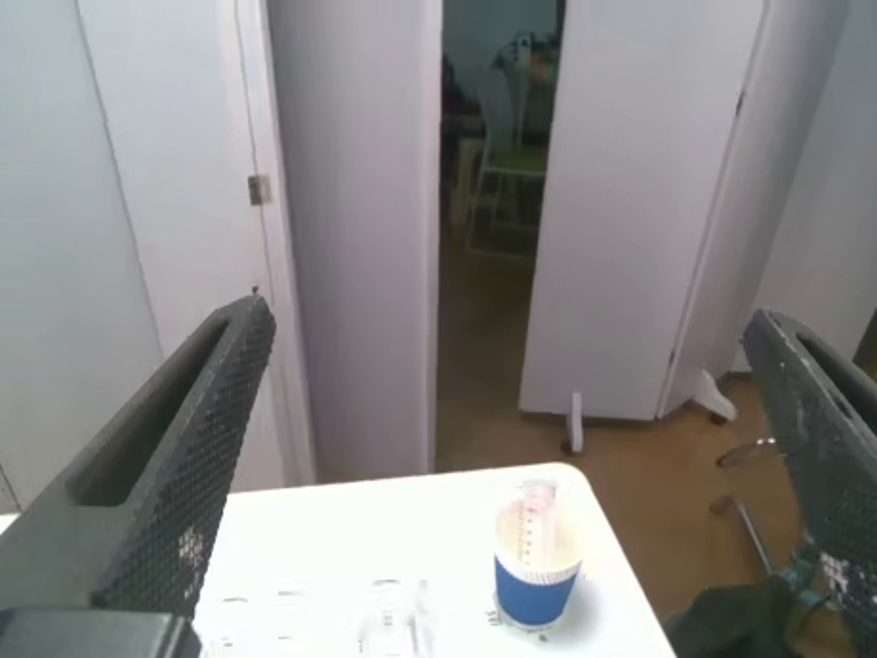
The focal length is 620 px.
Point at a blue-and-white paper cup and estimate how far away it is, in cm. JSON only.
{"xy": [534, 531], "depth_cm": 48.5}
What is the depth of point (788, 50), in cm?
131.6
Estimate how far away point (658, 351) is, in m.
1.68
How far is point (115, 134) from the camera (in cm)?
106.3
